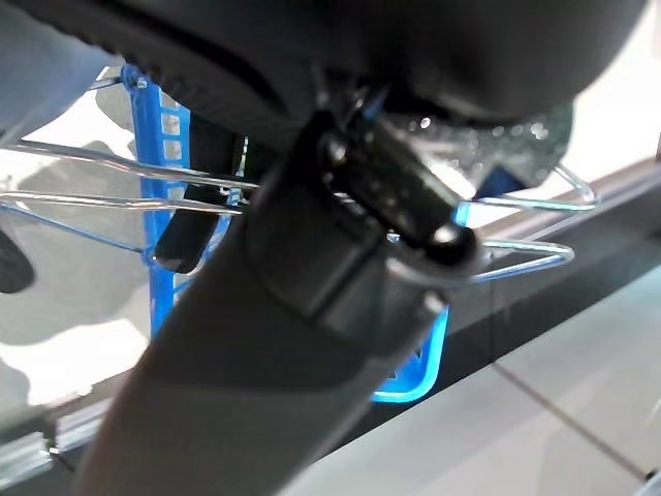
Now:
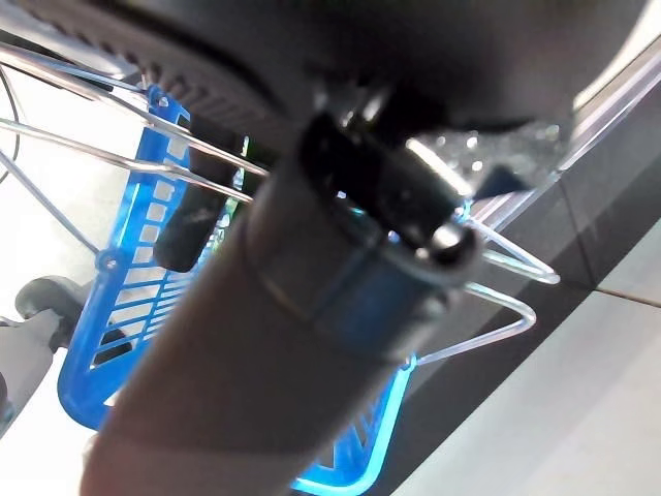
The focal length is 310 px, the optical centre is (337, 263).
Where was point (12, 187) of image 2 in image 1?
out of view
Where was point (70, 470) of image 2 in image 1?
out of view
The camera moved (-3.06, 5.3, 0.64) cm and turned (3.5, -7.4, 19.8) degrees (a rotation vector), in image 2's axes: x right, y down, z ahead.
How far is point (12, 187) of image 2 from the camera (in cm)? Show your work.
Match in image 1: out of view, so can't triangulate
Depth: about 43.7 cm
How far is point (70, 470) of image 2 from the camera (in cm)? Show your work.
Match in image 1: out of view, so can't triangulate
Depth: about 52.2 cm
